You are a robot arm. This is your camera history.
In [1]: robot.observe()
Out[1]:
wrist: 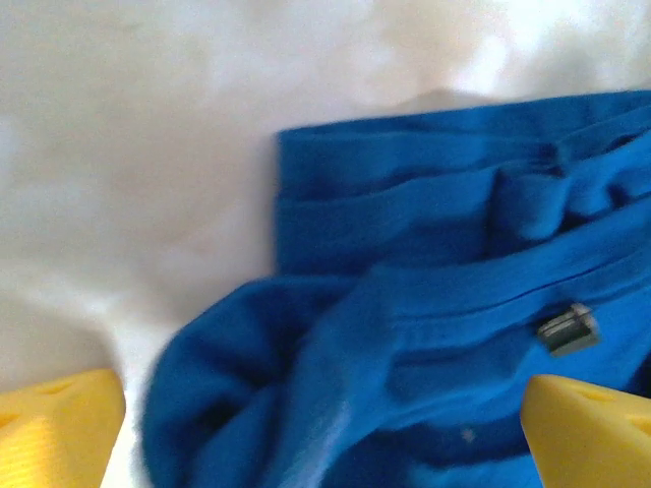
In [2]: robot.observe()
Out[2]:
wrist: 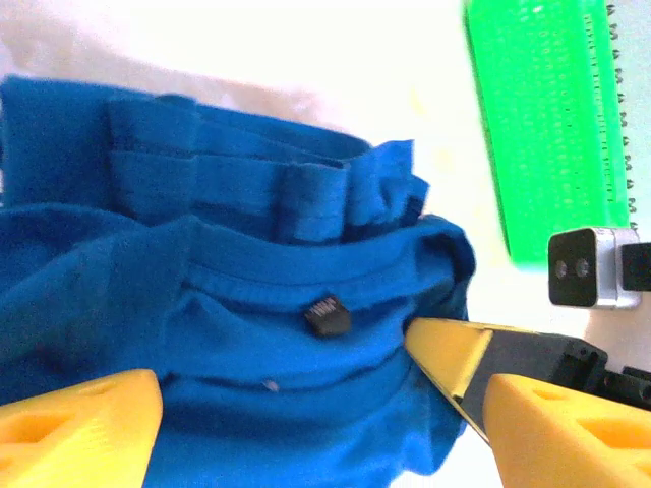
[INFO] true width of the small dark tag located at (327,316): 1.5 centimetres
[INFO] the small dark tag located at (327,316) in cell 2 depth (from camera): 14.3 centimetres
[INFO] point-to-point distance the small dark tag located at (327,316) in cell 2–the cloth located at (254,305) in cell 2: 2.8 centimetres
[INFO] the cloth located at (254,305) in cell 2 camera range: 12.8 centimetres
